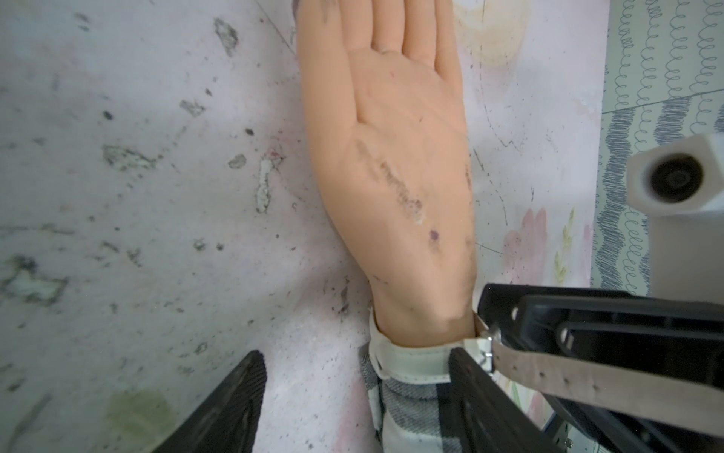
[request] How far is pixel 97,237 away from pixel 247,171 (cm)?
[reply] 4.5
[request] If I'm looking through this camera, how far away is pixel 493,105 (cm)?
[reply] 19.4
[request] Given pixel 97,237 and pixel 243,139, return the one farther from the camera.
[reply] pixel 243,139
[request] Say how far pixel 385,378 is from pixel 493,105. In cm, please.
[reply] 19.3
